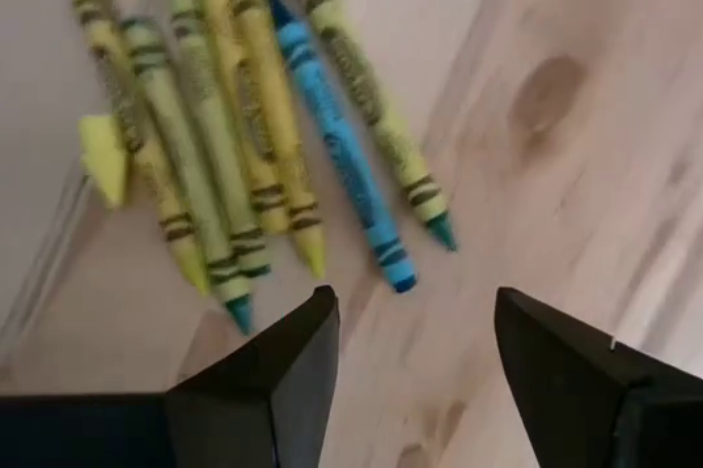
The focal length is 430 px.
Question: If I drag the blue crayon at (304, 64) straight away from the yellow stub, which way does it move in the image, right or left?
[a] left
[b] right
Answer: b

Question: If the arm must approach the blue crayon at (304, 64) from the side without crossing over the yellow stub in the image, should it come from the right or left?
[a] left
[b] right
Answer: b

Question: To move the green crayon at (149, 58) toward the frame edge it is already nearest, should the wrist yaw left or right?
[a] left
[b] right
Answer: b

